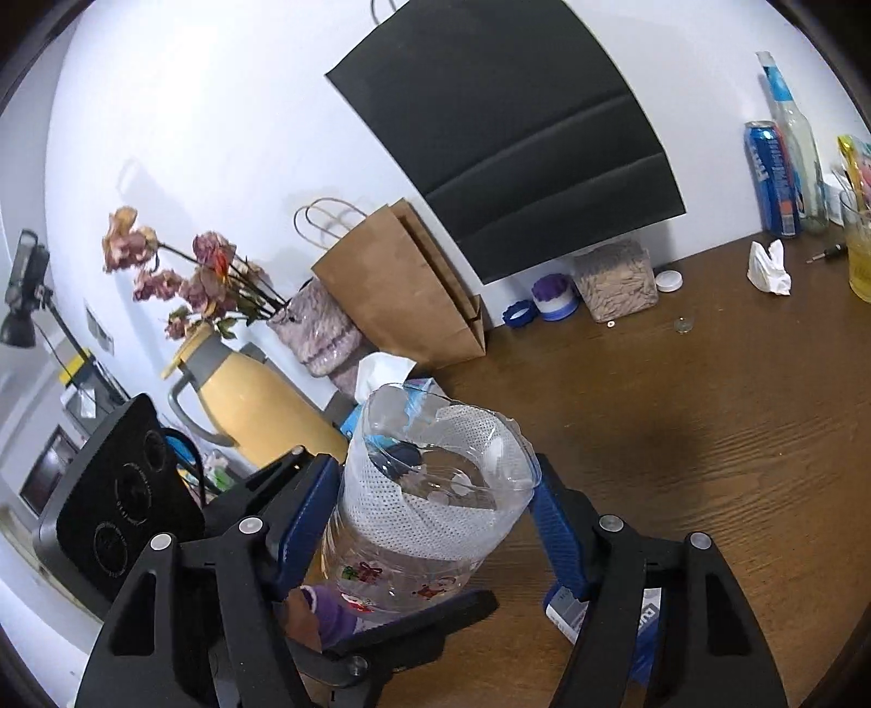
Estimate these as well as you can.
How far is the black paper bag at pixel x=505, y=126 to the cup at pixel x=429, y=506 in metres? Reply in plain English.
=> Between the black paper bag at pixel x=505, y=126 and the cup, the distance is 0.314 m.
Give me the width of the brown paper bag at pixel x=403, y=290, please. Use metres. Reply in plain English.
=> The real width of the brown paper bag at pixel x=403, y=290 is roughly 0.262 m.
